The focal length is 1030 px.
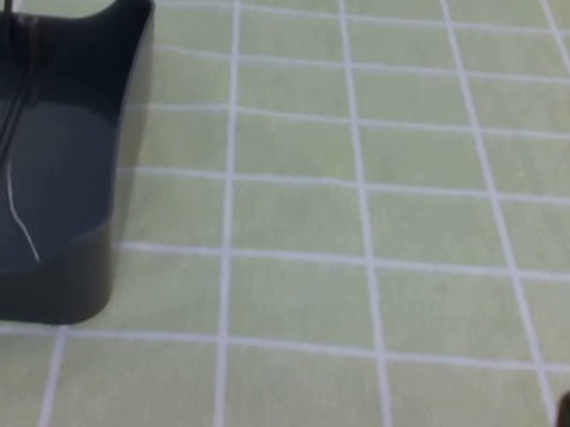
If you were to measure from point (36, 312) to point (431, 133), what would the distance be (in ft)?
0.628

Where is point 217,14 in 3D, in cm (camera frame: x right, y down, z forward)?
(-3.2, -9.5, 48.5)

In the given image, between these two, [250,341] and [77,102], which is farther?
[77,102]

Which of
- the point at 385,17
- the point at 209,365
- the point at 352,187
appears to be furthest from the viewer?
the point at 385,17

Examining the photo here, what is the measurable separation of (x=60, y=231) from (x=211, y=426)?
3.82 inches

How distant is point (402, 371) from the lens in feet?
1.116

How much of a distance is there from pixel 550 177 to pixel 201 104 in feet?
0.480

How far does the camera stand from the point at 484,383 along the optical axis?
34.1cm

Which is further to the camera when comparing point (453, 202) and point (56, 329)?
point (453, 202)

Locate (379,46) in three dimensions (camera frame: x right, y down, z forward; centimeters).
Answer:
(4.4, -7.8, 48.2)

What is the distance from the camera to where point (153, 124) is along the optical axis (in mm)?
417

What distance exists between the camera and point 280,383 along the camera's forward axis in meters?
0.329

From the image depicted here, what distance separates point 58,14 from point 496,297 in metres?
0.237

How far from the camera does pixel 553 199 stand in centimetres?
41.7

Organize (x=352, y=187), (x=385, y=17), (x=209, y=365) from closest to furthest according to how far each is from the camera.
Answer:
1. (x=209, y=365)
2. (x=352, y=187)
3. (x=385, y=17)

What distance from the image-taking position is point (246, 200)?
1.280 ft

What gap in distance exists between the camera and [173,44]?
0.461 meters

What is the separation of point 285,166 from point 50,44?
109mm

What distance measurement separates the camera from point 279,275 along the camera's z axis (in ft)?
1.193

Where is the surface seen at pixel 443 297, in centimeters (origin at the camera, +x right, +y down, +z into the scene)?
(5.6, 3.0, 36.8)

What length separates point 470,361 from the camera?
1.141 ft

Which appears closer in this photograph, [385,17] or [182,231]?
[182,231]
